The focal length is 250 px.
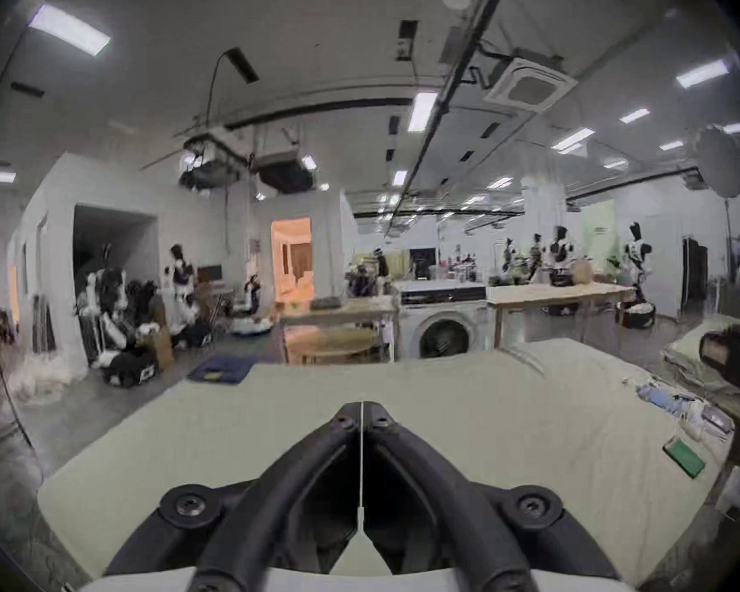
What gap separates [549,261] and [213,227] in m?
7.521

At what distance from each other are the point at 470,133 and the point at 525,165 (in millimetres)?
2317

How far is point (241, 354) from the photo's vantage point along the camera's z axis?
2.799 m

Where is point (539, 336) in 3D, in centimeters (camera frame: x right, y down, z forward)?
(224.2, 53.2, 274.7)

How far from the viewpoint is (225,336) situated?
11.730ft

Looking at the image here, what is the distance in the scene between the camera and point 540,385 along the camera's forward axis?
71.0 centimetres

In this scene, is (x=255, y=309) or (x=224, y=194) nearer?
(x=255, y=309)

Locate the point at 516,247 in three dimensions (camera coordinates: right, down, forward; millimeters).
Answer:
(4028, -1324, 5941)

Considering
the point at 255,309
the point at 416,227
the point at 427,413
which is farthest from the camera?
the point at 416,227

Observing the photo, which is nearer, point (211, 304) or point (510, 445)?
point (510, 445)

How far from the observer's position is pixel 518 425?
1.769 feet

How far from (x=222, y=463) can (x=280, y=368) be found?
25.23 inches

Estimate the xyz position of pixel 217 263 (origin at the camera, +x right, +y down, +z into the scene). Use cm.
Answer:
(-371.3, -79.1, 522.9)

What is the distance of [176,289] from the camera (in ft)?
9.382

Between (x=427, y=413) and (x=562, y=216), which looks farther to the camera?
(x=562, y=216)

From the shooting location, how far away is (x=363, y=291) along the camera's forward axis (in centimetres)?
288.5

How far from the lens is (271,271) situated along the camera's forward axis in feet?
20.598

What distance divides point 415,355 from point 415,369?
0.542 m

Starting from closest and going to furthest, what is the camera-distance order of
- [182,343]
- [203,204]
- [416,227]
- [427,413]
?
[427,413], [182,343], [203,204], [416,227]

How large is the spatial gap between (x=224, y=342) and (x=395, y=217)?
21.875 feet

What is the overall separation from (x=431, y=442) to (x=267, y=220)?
22.014 feet

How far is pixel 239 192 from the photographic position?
17.333 ft

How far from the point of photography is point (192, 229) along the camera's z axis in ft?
14.373
